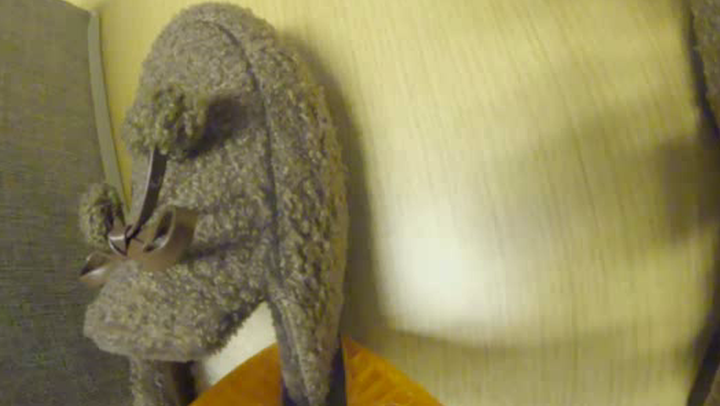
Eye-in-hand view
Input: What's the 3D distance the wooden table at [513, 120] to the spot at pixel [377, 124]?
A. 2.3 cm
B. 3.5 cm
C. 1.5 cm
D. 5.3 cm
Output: D
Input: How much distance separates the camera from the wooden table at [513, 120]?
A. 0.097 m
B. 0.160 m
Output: B
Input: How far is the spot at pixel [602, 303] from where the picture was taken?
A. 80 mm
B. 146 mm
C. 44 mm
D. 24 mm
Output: B
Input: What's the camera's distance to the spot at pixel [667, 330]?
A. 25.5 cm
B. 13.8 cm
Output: B
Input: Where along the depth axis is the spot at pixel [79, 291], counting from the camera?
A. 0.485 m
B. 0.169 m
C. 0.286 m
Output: B
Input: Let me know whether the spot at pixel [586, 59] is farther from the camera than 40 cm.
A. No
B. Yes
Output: A
